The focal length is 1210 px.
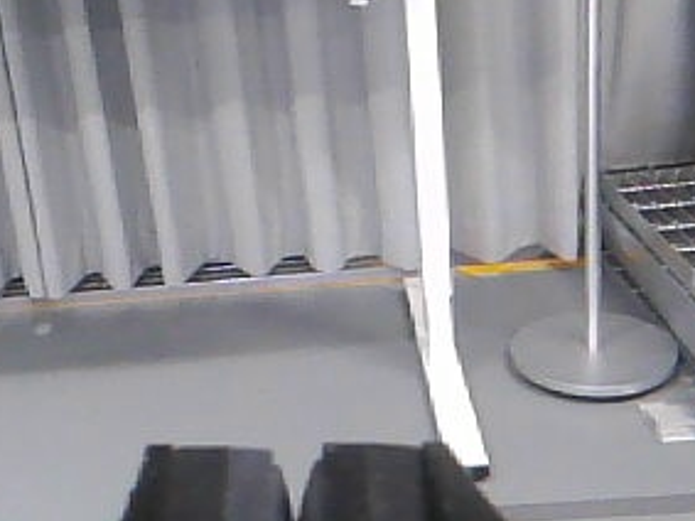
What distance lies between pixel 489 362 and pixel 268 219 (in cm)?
56.5

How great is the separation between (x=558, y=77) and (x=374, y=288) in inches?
21.52

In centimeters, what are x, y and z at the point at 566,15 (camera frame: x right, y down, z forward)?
(41.0, -46.0, 228.9)

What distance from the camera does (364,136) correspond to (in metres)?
2.390

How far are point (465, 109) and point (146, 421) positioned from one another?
0.880 metres

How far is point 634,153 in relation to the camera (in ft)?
8.484

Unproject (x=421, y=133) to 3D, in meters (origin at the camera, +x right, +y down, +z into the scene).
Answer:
(0.115, -0.197, 1.889)

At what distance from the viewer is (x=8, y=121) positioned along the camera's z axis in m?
2.288

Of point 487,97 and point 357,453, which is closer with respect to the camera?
point 357,453

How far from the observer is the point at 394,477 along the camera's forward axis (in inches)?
4.43

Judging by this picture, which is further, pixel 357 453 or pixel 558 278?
pixel 558 278

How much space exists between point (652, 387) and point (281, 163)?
2.791 ft

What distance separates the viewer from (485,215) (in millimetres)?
2464

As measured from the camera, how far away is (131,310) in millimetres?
2418

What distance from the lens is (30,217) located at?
236.0cm

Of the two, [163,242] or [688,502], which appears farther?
[163,242]

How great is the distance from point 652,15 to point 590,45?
64.6 cm

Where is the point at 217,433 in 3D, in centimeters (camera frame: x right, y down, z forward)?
(-20.5, 27.4, 192.4)

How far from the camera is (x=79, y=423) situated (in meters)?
2.019

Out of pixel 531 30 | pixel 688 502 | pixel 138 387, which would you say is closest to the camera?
pixel 688 502

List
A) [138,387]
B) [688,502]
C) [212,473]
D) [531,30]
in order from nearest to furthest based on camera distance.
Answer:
[212,473] < [688,502] < [138,387] < [531,30]

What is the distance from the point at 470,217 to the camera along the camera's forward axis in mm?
2480

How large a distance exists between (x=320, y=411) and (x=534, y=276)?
25.23 inches
